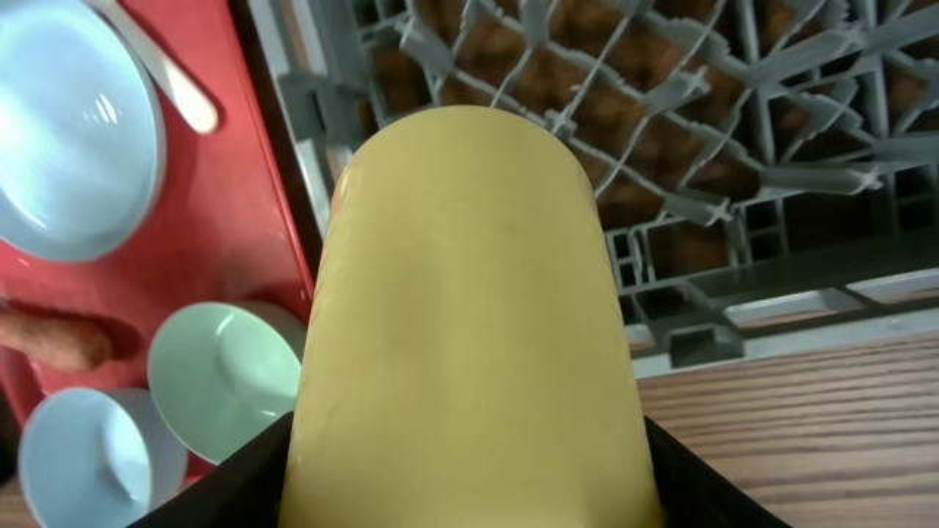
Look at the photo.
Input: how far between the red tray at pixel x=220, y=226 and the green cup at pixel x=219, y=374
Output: The distance from the red tray at pixel x=220, y=226 to the green cup at pixel x=219, y=374 is 4.4 in.
